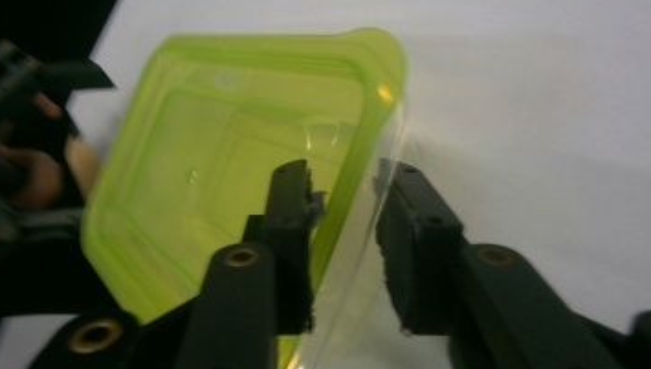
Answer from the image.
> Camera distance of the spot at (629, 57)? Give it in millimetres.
112 mm
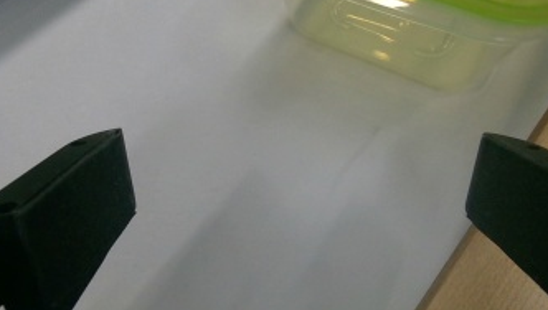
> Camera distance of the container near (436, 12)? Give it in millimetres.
160 mm
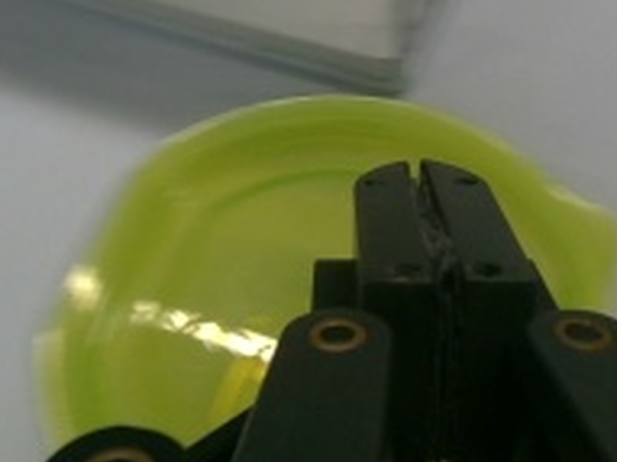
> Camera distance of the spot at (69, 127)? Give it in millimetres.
248 mm
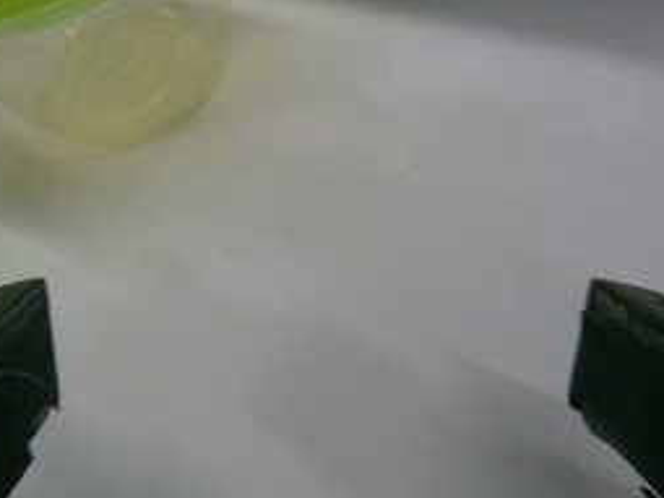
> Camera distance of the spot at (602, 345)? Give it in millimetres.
87 mm
